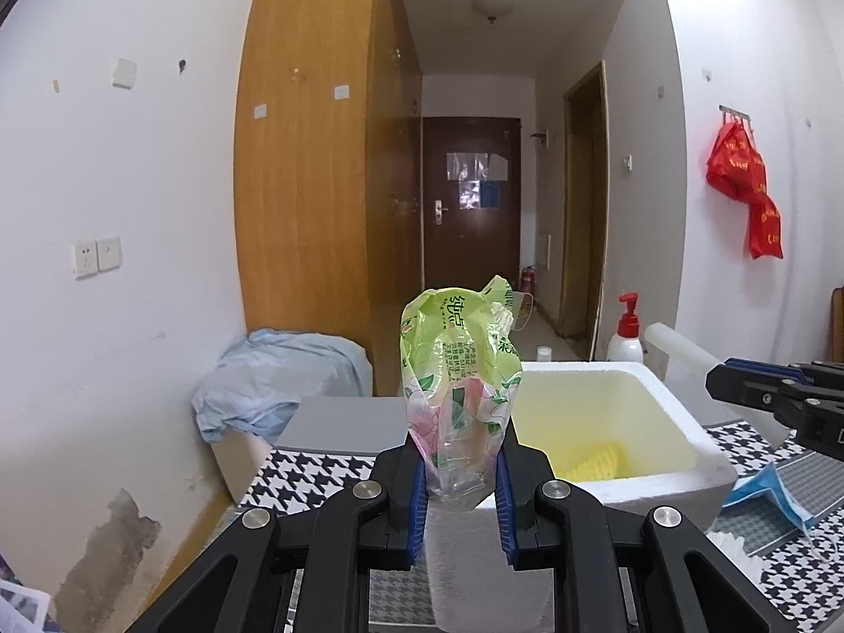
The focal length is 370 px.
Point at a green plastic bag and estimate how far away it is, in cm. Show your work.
Position in the image: (461, 367)
Edges: (406, 401), (517, 388)
Span in pixels = √((517 − 406)² + (401 − 388)²) = 112 px
Physical span ≈ 3.3 cm
Depth = focal length × physical span / span in pixels = 370 × 3.3 / 112 = 10.9 cm
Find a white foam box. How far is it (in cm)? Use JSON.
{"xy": [571, 408], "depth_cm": 30.9}
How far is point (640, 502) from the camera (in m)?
0.151
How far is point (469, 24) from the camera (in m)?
2.175
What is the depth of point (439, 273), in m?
3.968
